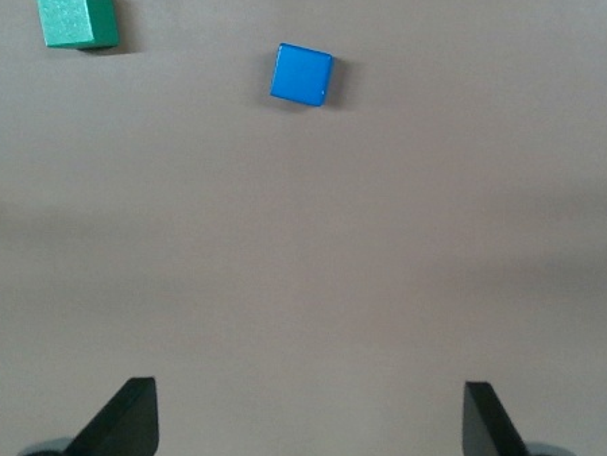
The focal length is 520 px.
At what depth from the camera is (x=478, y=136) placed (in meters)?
0.525

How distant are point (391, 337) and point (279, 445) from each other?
204 millimetres

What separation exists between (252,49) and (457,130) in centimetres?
22.6

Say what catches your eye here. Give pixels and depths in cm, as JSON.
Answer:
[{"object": "blue cube", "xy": [301, 73], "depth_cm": 48.3}]

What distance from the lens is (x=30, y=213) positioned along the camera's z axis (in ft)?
2.027

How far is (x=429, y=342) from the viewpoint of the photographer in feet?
1.958

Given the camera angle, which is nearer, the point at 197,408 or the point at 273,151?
the point at 273,151

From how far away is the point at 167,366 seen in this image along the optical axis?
65.1 cm

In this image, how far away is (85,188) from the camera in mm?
600

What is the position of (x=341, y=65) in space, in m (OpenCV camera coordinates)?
(0.039, -0.166, 0.524)

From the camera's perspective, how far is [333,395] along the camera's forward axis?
63.3 centimetres

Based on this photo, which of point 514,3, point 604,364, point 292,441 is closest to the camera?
point 514,3

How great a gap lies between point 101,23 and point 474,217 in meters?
0.425

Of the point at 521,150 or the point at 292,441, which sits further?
the point at 292,441

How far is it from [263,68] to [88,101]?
0.194 meters

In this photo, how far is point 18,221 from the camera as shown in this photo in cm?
62.3

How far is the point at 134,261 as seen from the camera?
2.026ft

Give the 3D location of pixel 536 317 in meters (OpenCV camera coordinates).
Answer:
(0.262, 0.101, 0.571)
